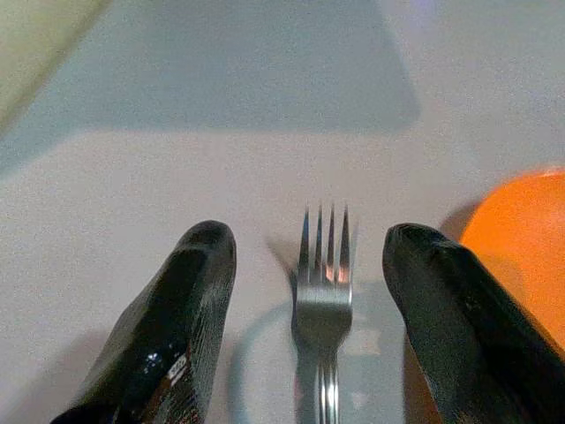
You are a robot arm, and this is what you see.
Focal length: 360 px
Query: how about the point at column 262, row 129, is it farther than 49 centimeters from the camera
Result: no
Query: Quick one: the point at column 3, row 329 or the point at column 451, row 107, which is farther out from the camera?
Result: the point at column 451, row 107
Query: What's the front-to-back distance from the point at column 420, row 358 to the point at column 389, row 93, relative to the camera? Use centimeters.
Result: about 18.6 centimeters
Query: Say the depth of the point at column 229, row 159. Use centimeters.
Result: about 22.2 centimeters
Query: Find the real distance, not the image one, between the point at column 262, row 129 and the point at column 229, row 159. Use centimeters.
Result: about 3.6 centimeters
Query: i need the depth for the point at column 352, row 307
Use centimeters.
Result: about 15.6 centimeters
